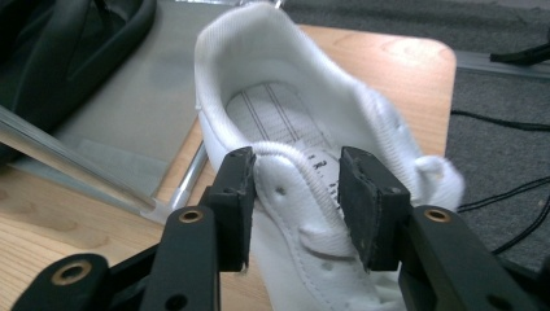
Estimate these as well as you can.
Depth to the spot at <519, 109>, please. (Unit: centimetres) A rough figure will do. Digits only. Answer: 80
Which is at less depth: the spot at <503, 93> or the spot at <79, 193>? Answer: spot at <79, 193>
what is distance of the spot at <95, 157> to the camera
(Unit: centimetres) A rough figure will do. Digits only. Answer: 24
I'd like the distance from the camera to the spot at <149, 30>. (Unit: centimetres) A rough figure will do. Digits only. Answer: 31
